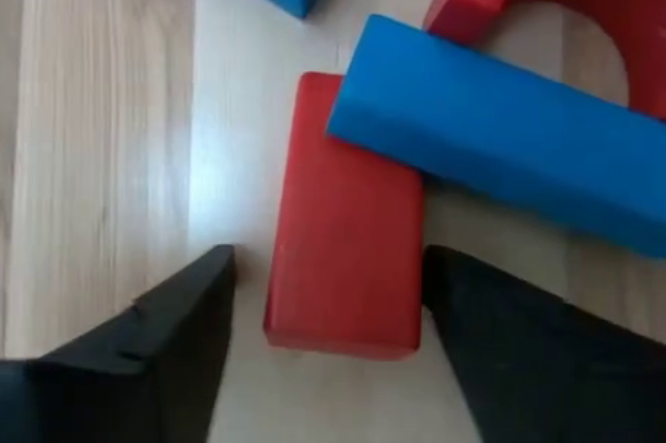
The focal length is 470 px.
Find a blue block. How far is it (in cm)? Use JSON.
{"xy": [451, 111], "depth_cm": 8.4}
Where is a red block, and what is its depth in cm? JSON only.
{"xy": [345, 282], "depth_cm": 8.3}
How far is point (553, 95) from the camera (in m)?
0.082
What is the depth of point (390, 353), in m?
0.084
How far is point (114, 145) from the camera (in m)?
0.111
